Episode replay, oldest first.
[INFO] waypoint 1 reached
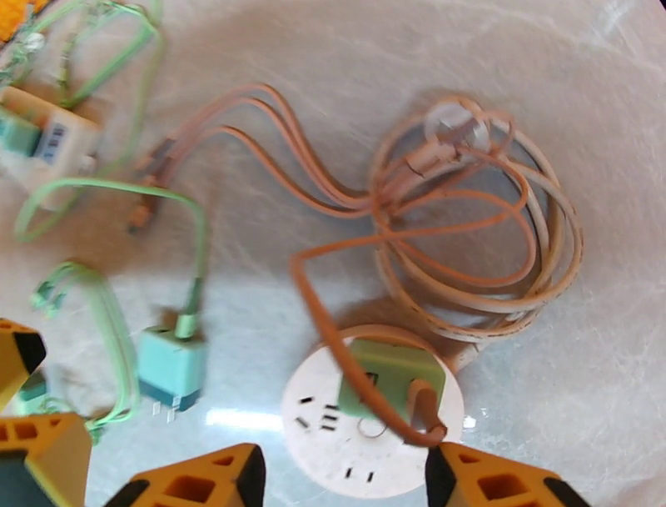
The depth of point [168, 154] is 8.3 inches.
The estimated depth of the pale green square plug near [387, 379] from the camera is 5.0 inches.
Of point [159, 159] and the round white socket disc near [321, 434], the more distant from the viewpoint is point [159, 159].
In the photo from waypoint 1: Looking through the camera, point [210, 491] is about 2.6 inches away.
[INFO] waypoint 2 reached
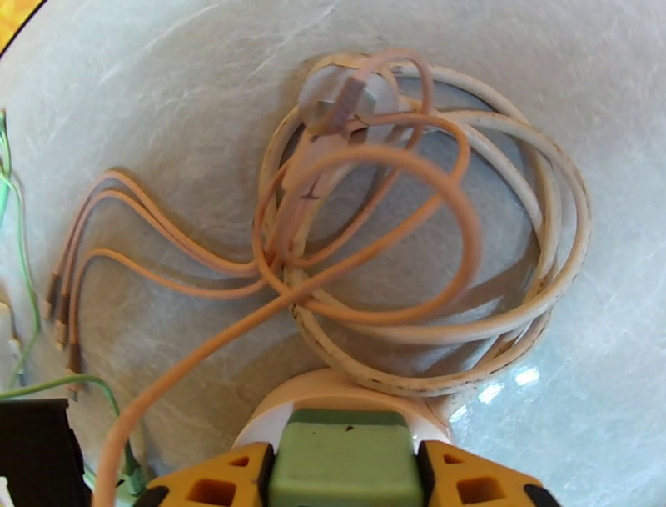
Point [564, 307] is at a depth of 5.3 inches.
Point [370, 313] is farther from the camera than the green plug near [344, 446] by 2.0 inches.
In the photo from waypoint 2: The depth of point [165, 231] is 5.8 inches.
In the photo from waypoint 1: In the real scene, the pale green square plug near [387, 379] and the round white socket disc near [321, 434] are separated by 2.9 inches, point to point.
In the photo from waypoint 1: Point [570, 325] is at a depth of 7.4 inches.
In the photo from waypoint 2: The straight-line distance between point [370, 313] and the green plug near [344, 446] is 2.4 inches.
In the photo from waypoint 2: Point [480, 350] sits 5.5 inches from the camera.
